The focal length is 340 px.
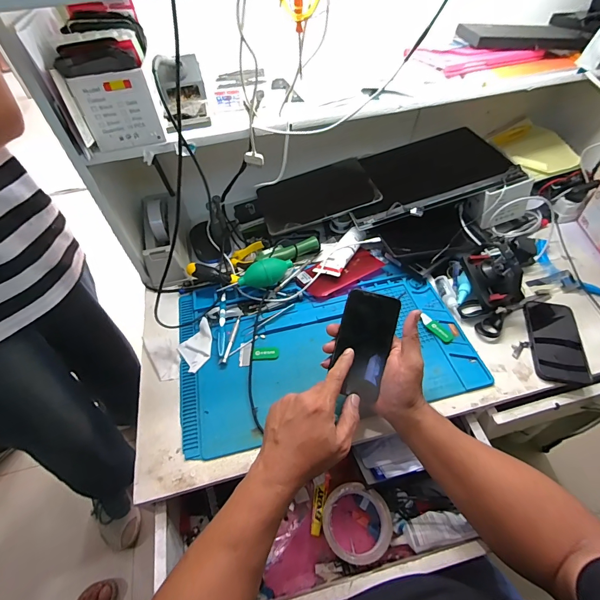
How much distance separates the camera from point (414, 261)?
25.78 inches

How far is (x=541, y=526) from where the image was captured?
36.8 centimetres

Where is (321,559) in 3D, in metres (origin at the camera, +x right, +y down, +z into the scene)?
(0.032, 0.377, 0.493)

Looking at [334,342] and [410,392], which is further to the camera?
[334,342]

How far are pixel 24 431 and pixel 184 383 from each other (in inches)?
19.02

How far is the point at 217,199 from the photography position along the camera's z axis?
662 millimetres

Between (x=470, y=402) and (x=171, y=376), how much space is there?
475 mm

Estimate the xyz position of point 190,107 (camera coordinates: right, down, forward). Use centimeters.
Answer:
(-17.1, -30.1, 53.1)

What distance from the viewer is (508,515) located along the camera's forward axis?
15.00 inches

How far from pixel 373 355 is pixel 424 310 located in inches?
7.92

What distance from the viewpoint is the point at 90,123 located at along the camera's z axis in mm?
467

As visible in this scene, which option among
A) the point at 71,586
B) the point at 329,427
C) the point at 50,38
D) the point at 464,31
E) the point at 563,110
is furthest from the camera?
the point at 71,586

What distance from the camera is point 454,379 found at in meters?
0.531

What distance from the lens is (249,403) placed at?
530mm

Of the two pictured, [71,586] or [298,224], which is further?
[71,586]

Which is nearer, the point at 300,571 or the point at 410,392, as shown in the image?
the point at 410,392

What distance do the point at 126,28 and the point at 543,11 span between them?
797mm

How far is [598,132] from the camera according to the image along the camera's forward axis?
27.07 inches

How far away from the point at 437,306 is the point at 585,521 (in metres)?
0.349

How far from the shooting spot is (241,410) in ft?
1.722

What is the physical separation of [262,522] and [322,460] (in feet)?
0.298

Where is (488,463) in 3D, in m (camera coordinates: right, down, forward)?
(0.222, 0.193, 0.400)

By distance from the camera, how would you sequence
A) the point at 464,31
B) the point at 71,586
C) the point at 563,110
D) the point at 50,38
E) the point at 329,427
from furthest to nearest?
the point at 71,586 → the point at 563,110 → the point at 464,31 → the point at 50,38 → the point at 329,427
